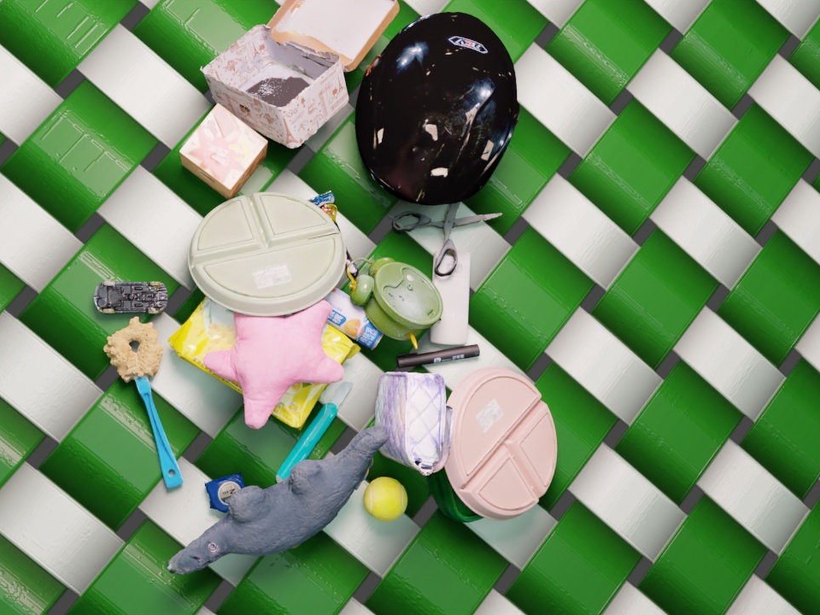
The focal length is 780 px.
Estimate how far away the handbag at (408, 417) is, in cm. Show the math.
Endpoints: (425, 373), (425, 476)
True span ≈ 14.6 cm
Span in pixels = 476 - 373 = 103 px
Depth = focal length * true span / span in pixels = 780 * 14.6 / 103 = 110.6 cm
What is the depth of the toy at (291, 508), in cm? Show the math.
Endpoints: (167, 562), (370, 466)
True span ≈ 31.9 cm
Span in pixels = sqrt((370 - 167)^2 + (562 - 466)^2) = 225 px
Depth = focal length * true span / span in pixels = 780 * 31.9 / 225 = 110.6 cm
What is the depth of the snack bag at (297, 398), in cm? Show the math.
Endpoints: (197, 306), (326, 388)
True span ≈ 22.5 cm
Span in pixels = sqrt((326 - 197)^2 + (388 - 306)^2) = 153 px
Depth = focal length * true span / span in pixels = 780 * 22.5 / 153 = 114.7 cm
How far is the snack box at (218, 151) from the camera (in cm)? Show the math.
Endpoints: (194, 129), (252, 173)
True span ≈ 10.8 cm
Span in pixels = sqrt((252 - 194)^2 + (173 - 129)^2) = 73 px
Depth = focal length * true span / span in pixels = 780 * 10.8 / 73 = 115.4 cm
